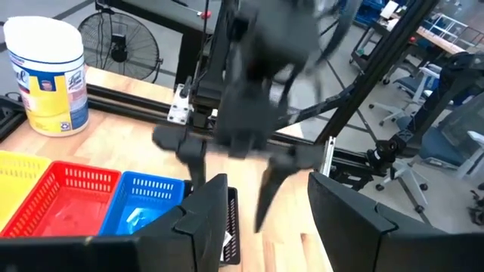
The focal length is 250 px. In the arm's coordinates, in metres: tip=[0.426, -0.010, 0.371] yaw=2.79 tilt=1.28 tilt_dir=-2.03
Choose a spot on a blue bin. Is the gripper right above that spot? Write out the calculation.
Blue bin: pixel (144, 200)
Spot straight below the gripper: below the picture
Gap right in the picture ≈ -0.095 m
Gap up in the picture ≈ 0.229 m
Picture right, in the arm's axes = (cos(yaw), sin(yaw)) = (cos(2.79), sin(2.79)) = (-0.939, 0.344)
Picture up, in the arm's axes = (-sin(yaw), cos(yaw)) = (-0.344, -0.939)
Move = gap right * picture right + gap up * picture up = -0.095 * (-0.939, 0.344) + 0.229 * (-0.344, -0.939) = (0.010, -0.248) m
Goal = tip + move = (0.426, -0.010) + (0.010, -0.248) = (0.436, -0.258) m
Length of the move = sqrt(0.010^2 + (-0.248)^2) = 0.248 m
Lined up (within 0.02 m)? 0.248 >= 0.02, so no
